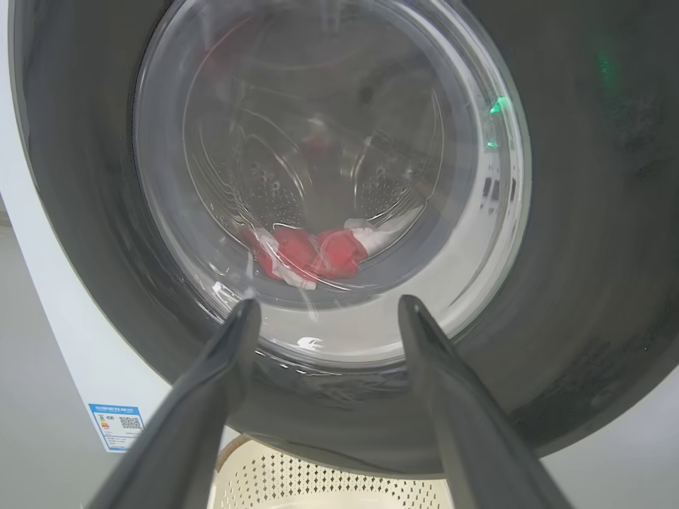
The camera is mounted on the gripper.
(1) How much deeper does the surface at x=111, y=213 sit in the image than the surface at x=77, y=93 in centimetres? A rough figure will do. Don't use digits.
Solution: five centimetres
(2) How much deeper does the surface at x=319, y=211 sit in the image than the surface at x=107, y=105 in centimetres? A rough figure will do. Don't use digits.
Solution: fourteen centimetres
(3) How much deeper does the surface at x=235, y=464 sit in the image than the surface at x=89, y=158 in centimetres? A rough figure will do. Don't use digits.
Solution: thirteen centimetres
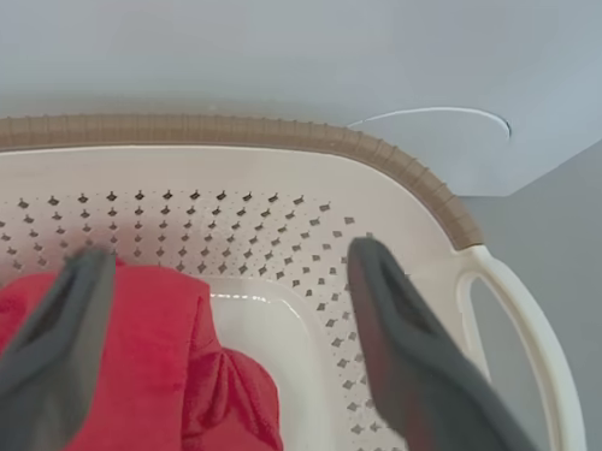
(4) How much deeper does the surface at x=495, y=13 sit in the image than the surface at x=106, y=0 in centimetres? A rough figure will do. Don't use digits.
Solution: four centimetres
